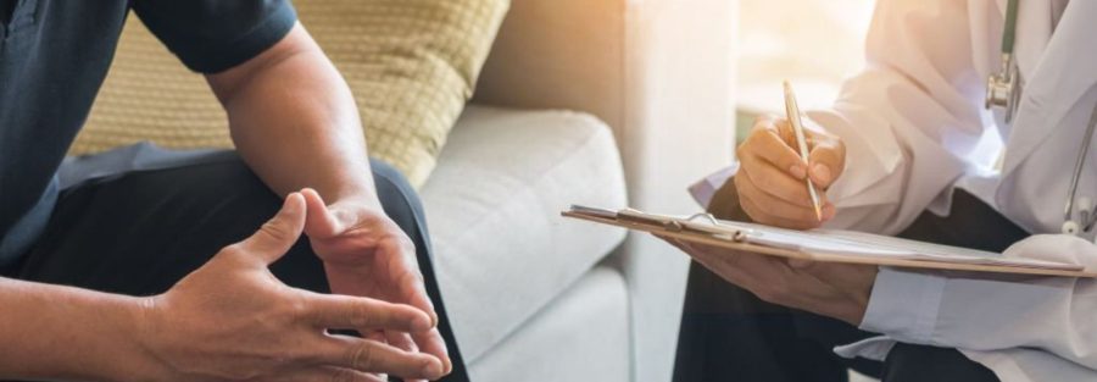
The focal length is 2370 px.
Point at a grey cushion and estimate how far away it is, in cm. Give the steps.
Position in the image: (517, 214)
Endpoints: (463, 350), (561, 111)
Size in the image = sqrt((561 - 463)^2 + (350 - 111)^2) = 258 px
Physical size: about 27.8 cm
Depth = focal length * physical size / size in the image = 2370 * 27.8 / 258 = 255.4 cm
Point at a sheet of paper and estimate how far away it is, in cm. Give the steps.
Position in the image: (879, 245)
Endpoints: (720, 223), (1081, 267)
Size in the image = sqrt((1081 - 720)^2 + (267 - 223)^2) = 364 px
Physical size: about 28.4 cm
Depth = focal length * physical size / size in the image = 2370 * 28.4 / 364 = 184.9 cm
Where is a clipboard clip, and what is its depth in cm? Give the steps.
Position in the image: (689, 225)
Endpoints: (617, 214), (758, 233)
Size in the image = sqrt((758 - 617)^2 + (233 - 214)^2) = 142 px
Physical size: about 11.1 cm
Depth = focal length * physical size / size in the image = 2370 * 11.1 / 142 = 185.3 cm
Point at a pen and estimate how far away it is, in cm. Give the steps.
Position in the image: (801, 143)
Endpoints: (785, 81), (820, 220)
Size in the image = sqrt((820 - 785)^2 + (220 - 81)^2) = 143 px
Physical size: about 12.3 cm
Depth = focal length * physical size / size in the image = 2370 * 12.3 / 143 = 203.9 cm
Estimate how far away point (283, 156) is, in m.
2.18
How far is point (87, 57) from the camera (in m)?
2.19
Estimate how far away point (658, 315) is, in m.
2.85
